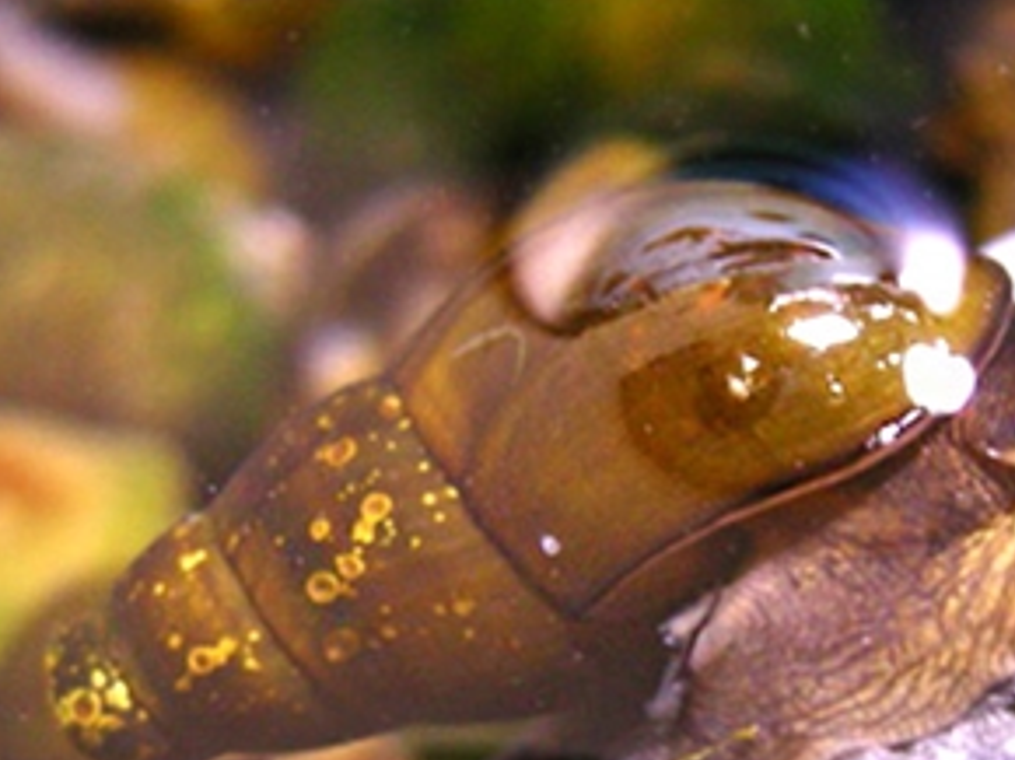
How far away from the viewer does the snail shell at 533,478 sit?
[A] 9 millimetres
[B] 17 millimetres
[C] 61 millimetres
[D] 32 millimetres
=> [C] 61 millimetres
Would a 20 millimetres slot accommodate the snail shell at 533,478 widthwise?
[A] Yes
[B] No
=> [A] Yes
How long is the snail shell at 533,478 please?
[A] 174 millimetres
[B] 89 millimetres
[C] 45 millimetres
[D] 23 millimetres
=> [D] 23 millimetres
